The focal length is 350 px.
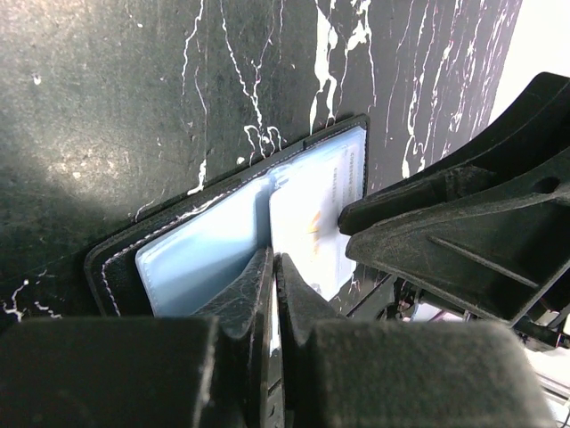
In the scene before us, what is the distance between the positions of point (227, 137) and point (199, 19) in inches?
1.44

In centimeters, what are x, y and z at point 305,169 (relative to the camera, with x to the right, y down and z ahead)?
(1.2, -2.0, 15.0)

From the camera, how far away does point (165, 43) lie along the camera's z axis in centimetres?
9.3

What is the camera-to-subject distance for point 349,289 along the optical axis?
26.3cm

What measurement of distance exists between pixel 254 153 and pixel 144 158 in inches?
1.83

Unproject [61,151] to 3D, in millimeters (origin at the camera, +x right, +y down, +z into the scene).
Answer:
(-50, -15, 80)

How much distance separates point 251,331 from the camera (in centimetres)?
6.9

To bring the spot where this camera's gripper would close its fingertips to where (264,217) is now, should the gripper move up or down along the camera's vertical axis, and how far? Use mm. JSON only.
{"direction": "up", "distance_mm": 19}

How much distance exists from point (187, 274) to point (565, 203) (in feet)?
0.47

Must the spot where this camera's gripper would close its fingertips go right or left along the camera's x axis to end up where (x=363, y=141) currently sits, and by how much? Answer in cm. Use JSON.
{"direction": "right", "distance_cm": 4.7}

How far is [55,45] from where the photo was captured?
2.90 inches

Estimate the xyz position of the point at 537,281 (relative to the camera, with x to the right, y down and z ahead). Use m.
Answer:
(0.108, 0.027, 0.144)

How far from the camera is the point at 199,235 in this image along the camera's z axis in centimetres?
11.8

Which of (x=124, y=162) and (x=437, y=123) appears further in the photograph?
(x=437, y=123)

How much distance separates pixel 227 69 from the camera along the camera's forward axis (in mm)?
112

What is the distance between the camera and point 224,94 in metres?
0.11

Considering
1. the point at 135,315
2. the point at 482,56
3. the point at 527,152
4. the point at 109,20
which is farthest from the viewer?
the point at 482,56

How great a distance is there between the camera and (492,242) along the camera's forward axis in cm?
14.9

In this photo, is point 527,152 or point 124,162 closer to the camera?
point 124,162

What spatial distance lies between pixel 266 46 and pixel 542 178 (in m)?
0.12

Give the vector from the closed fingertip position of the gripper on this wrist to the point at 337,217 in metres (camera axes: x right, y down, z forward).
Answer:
(0.033, -0.019, 0.035)

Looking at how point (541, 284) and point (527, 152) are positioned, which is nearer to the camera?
point (541, 284)

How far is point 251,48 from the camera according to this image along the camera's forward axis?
11.8 centimetres

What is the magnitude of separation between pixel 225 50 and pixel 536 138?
0.480 ft

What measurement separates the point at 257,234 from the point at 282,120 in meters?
0.05

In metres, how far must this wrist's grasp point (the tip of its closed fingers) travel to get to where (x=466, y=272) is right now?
0.09

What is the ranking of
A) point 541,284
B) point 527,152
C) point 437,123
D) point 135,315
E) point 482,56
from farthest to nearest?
point 482,56 > point 437,123 > point 527,152 > point 541,284 > point 135,315
